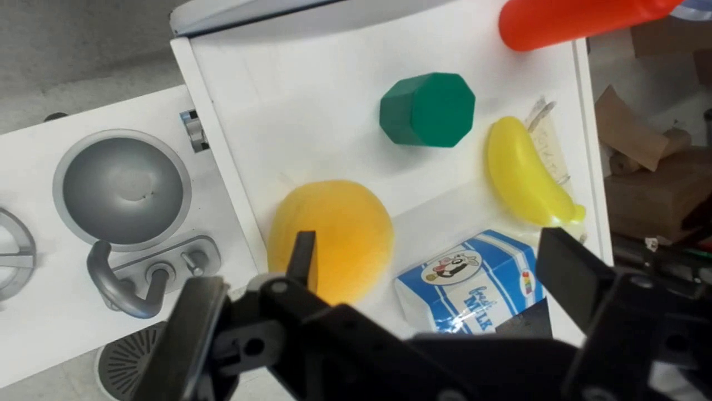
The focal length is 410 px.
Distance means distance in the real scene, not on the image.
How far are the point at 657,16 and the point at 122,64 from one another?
99.9 cm

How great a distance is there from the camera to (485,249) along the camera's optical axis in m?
0.25

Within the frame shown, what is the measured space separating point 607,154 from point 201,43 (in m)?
1.58

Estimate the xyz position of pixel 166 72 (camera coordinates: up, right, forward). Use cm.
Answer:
(29.5, -43.5, 93.7)

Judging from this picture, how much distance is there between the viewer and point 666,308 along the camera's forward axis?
107 millimetres

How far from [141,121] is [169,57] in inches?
18.78

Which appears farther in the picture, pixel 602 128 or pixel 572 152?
pixel 602 128

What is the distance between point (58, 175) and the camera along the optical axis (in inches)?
20.14

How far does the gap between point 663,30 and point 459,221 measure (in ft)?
4.91

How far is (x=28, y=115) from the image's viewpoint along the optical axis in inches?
34.14

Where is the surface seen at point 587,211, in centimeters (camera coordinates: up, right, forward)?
(-0.8, 17.3, 30.6)

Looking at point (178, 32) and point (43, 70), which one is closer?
point (178, 32)

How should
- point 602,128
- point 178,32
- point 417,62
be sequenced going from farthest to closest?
point 602,128, point 417,62, point 178,32

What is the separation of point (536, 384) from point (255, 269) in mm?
569

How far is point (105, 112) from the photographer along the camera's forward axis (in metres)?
0.52

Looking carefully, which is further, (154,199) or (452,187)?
(154,199)

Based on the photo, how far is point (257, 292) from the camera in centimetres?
12.2

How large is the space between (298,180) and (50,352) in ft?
1.70

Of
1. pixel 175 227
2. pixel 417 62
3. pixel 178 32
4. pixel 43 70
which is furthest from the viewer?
pixel 43 70

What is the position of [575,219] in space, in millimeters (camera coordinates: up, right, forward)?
(-12, 149, 277)

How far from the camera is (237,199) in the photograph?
0.729 feet

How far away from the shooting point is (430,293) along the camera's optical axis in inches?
9.14

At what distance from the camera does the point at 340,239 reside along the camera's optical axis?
7.66 inches
